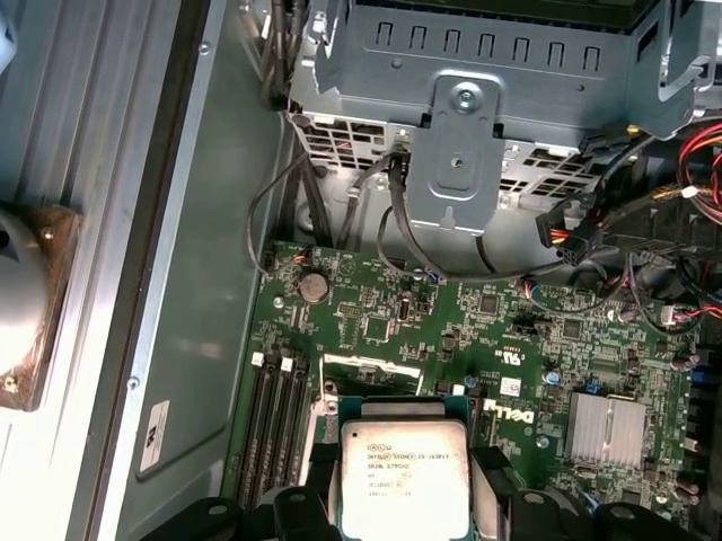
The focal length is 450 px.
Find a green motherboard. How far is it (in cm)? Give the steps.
Position in the image: (344, 326)
Edges: (243, 373), (688, 394)
Apparent span = √((688 - 243)² + (394 - 373)²) = 445 px
True span ≈ 30.4 cm
Depth = focal length × true span / apparent span = 450 × 30.4 / 445 = 30.7 cm
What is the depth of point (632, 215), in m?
0.236
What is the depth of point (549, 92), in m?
0.239
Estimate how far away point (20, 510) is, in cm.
33.3
